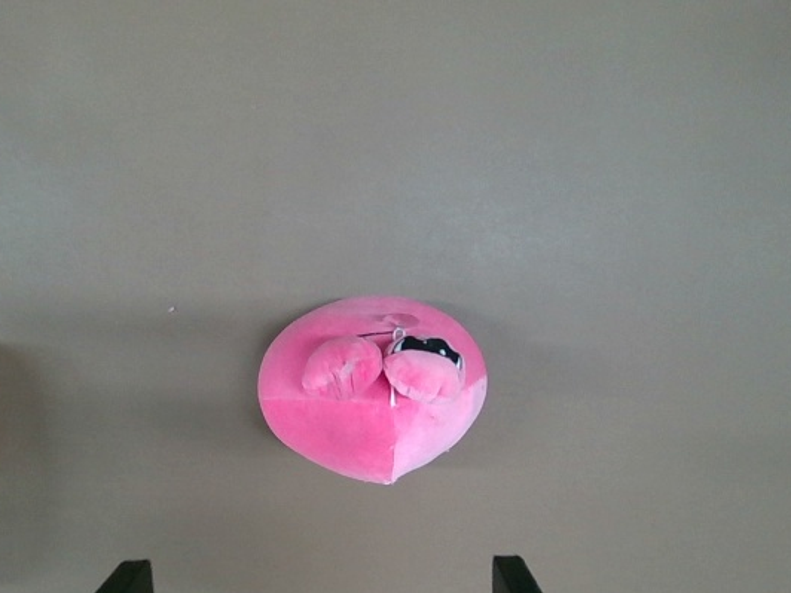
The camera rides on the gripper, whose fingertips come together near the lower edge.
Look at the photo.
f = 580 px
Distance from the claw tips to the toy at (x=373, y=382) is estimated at 24.0 centimeters.
